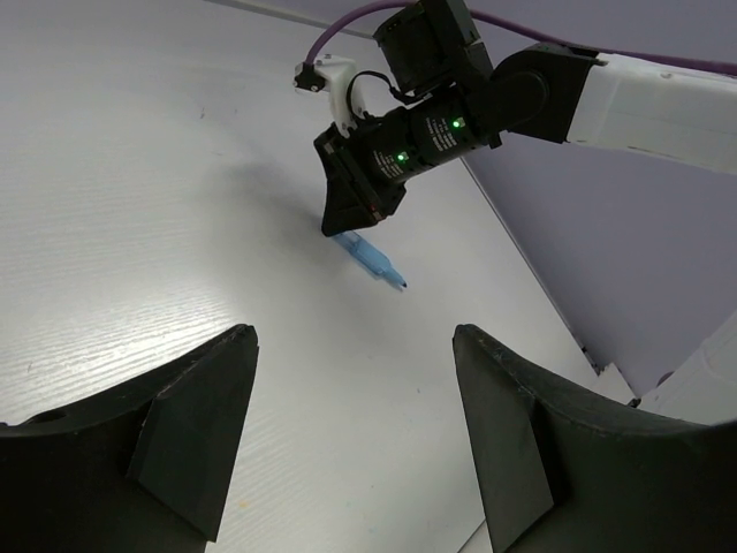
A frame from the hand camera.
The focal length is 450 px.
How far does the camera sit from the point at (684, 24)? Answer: 60.0 cm
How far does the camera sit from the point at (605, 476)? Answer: 5.4 cm
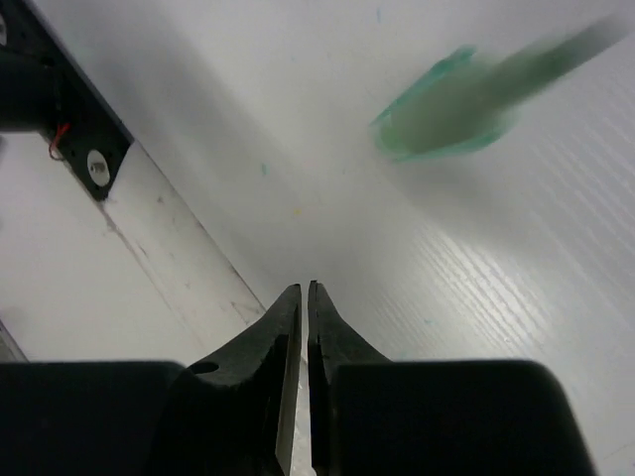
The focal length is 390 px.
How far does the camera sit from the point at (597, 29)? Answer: 14.0 cm
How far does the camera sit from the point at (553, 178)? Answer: 16.0 cm
